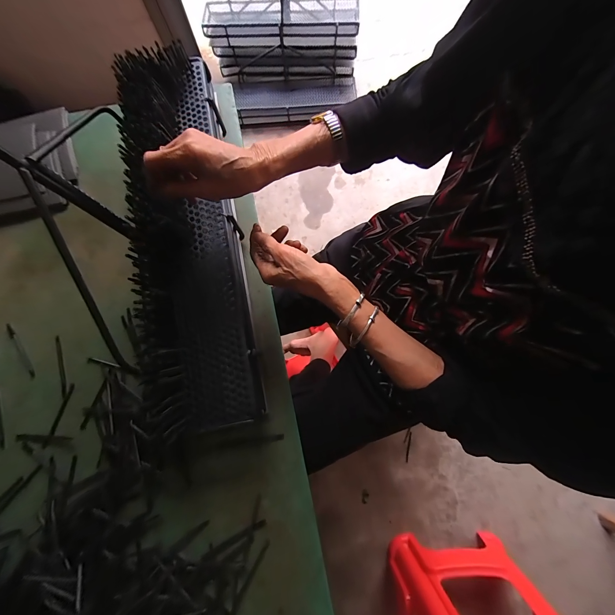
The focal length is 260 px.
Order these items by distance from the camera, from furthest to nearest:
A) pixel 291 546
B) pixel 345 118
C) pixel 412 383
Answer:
pixel 291 546 > pixel 345 118 > pixel 412 383

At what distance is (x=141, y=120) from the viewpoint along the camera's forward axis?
38.4 cm

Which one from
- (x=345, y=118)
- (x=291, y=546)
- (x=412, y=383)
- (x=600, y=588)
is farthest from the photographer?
(x=600, y=588)

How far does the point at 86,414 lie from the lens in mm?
438

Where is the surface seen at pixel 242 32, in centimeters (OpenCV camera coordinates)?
(-26.0, -110.1, 105.9)

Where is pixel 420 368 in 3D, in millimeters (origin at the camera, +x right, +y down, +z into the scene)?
(130, 70, 304)

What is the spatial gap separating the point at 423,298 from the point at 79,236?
2.041ft

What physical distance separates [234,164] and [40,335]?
0.47 meters

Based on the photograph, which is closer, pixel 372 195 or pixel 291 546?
pixel 291 546

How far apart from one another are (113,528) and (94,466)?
3.78 inches

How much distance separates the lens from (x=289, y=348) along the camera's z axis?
0.94 metres

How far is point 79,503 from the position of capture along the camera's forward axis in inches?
16.09

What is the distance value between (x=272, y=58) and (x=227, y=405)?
1.45 meters

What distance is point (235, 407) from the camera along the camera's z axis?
14.28 inches

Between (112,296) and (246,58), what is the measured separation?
1269 millimetres

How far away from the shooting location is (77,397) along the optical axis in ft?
1.46

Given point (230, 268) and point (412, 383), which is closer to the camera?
point (412, 383)

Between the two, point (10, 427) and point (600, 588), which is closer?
point (10, 427)

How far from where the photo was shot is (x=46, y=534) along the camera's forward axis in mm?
398

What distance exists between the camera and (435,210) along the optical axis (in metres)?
0.29

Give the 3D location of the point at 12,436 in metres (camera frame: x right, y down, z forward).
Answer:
(-0.481, 0.211, 0.432)

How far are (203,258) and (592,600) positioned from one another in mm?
1505

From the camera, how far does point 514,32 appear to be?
17.3 cm
